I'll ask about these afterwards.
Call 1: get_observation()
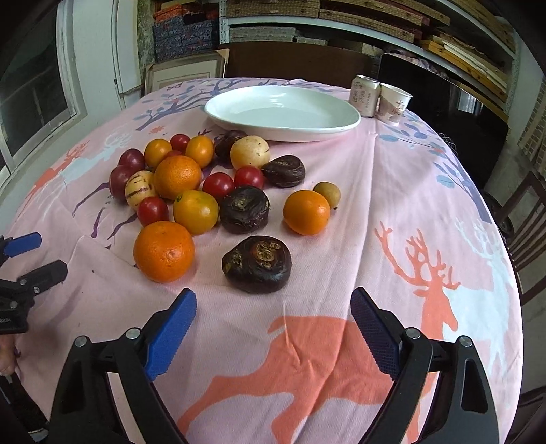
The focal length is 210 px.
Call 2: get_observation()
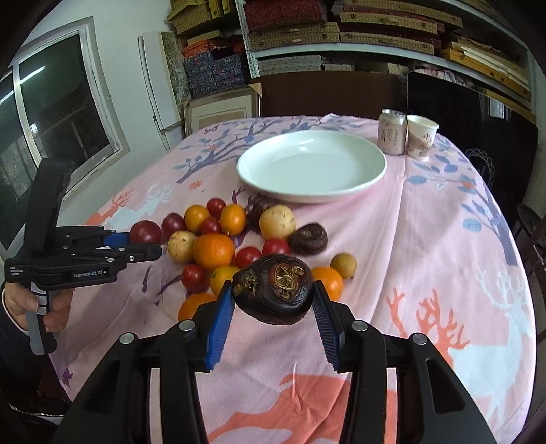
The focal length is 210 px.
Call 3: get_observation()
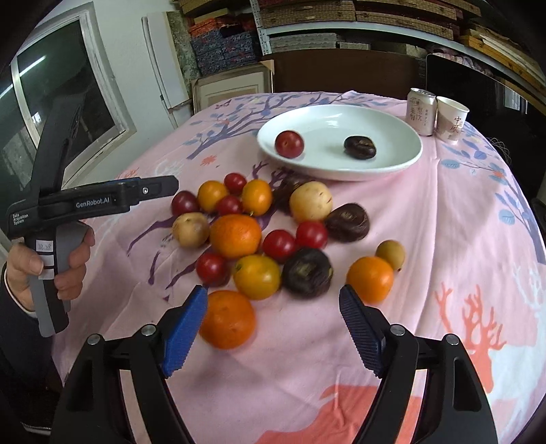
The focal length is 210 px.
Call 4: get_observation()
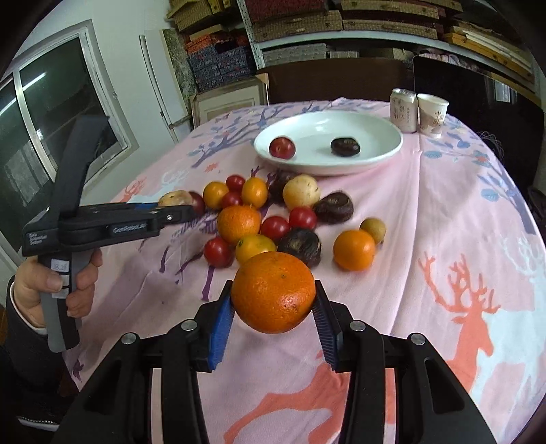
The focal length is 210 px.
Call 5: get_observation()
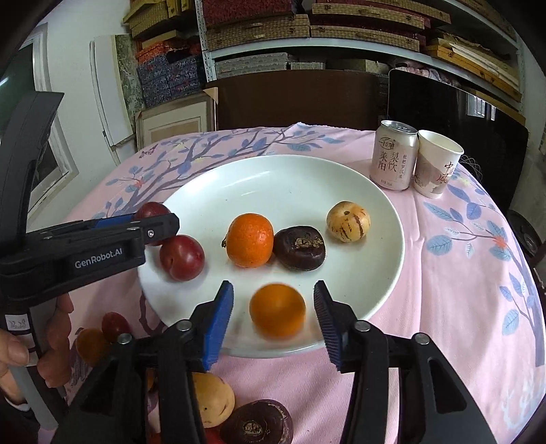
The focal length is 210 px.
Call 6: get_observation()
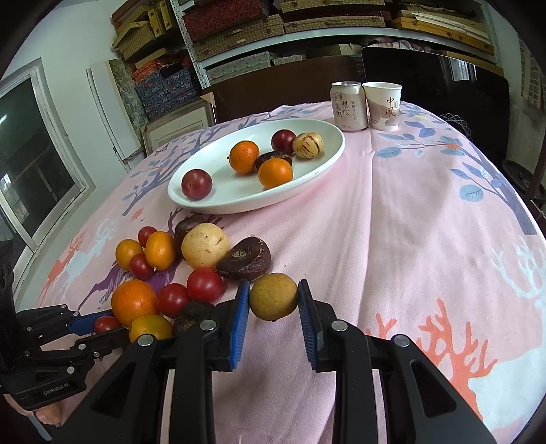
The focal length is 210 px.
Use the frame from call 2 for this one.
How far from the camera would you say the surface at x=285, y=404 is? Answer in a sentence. The picture puts the surface at x=285, y=404 at a depth of 12.4 centimeters.
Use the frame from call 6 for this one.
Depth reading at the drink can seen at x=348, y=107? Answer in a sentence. The z-distance from the camera to the drink can seen at x=348, y=107 is 29.5 centimeters.
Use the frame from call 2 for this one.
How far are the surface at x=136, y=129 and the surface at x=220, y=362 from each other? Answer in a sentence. The estimated distance from the surface at x=220, y=362 to the surface at x=136, y=129 is 151.5 centimeters.
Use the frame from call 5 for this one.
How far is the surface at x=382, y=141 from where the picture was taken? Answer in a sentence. The camera is separated from the surface at x=382, y=141 by 23.0 centimeters.
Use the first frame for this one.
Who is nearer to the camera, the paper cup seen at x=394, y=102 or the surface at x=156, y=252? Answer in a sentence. Looking at the paper cup seen at x=394, y=102 and the surface at x=156, y=252, the camera sits closer to the surface at x=156, y=252.
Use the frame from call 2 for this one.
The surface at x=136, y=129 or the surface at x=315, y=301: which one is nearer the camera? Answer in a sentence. Of the surface at x=136, y=129 and the surface at x=315, y=301, the one in front from the camera's view is the surface at x=315, y=301.
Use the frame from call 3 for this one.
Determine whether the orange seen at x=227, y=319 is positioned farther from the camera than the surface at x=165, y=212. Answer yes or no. no
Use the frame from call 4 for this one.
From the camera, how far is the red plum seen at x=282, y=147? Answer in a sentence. Judging by eye, the red plum seen at x=282, y=147 is 29.9 centimeters from the camera.
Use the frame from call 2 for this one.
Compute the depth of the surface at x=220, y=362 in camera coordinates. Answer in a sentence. The camera is separated from the surface at x=220, y=362 by 15.6 centimeters.
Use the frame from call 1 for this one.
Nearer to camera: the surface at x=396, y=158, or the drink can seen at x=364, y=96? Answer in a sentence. Of the surface at x=396, y=158 and the drink can seen at x=364, y=96, the lower depth value goes to the surface at x=396, y=158.
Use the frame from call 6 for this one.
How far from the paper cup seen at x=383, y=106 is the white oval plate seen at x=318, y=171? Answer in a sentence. The straight-line distance between the white oval plate seen at x=318, y=171 and the paper cup seen at x=383, y=106 is 22.1 centimeters.
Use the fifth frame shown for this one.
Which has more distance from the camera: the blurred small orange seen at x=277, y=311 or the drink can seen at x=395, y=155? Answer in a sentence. Between the drink can seen at x=395, y=155 and the blurred small orange seen at x=277, y=311, the more distant from the lens is the drink can.
